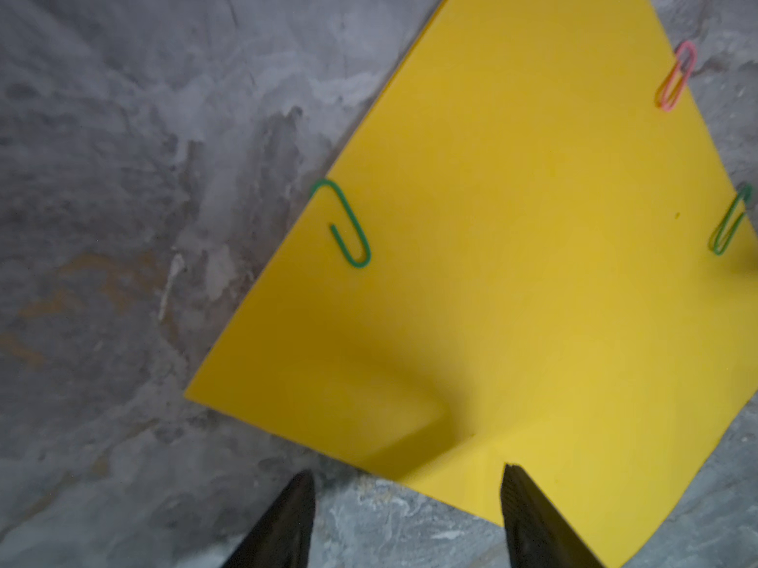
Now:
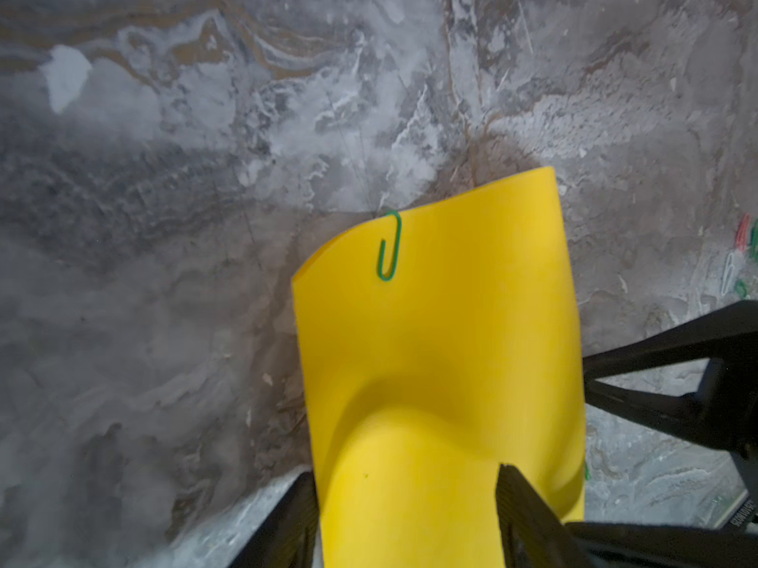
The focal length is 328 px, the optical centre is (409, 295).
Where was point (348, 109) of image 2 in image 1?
out of view
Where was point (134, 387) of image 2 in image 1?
[324, 66]
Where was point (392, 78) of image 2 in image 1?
out of view
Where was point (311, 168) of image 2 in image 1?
out of view
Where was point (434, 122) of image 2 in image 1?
out of view
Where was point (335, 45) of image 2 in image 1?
out of view
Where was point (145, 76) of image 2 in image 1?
out of view
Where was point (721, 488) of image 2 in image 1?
out of view
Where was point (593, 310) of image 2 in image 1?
out of view
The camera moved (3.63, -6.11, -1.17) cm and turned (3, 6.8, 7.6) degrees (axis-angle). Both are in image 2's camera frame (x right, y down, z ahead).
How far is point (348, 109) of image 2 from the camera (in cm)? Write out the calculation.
Match in image 1: out of view, so can't triangulate
Depth ≈ 9.6 cm
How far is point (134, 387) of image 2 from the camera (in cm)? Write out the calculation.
Match in image 1: (324, 66)
Lens distortion: small, but non-square pixels can throw off triangulation
Depth ≈ 8.2 cm
